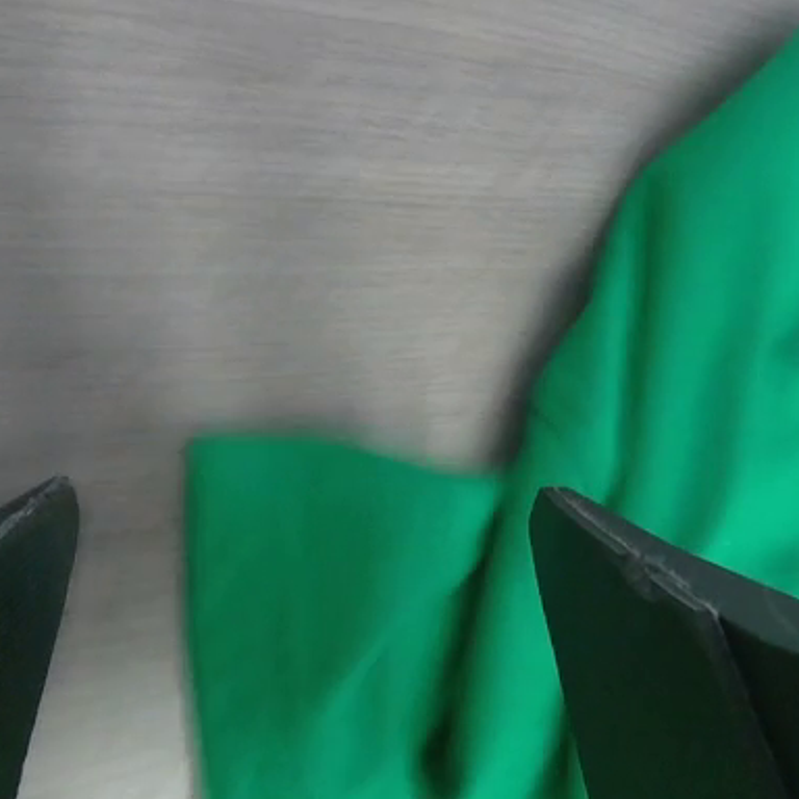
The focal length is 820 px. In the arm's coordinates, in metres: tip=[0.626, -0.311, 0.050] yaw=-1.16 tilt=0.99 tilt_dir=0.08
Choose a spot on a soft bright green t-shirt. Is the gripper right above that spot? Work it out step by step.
Soft bright green t-shirt: pixel (768, 385)
Spot straight below the gripper: (264, 491)
Error right in the picture ≈ 0.137 m
Error up in the picture ≈ 0.024 m
Picture right, in the arm's axes = (cos(yaw), sin(yaw)) = (cos(-1.16), sin(-1.16)) = (0.399, -0.917)
Picture up, in the arm's axes = (-sin(yaw), cos(yaw)) = (0.917, 0.399)
Move = error right · picture right + error up · picture up = 0.137 · (0.399, -0.917) + 0.024 · (0.917, 0.399) = (0.077, -0.116) m
Target = tip + move = (0.626, -0.311) + (0.077, -0.116) = (0.703, -0.427) m
Distance to move = √(0.077² + (-0.116)²) = 0.139 m
Lined up (within 0.02 m)? 0.139 ≥ 0.02, so no
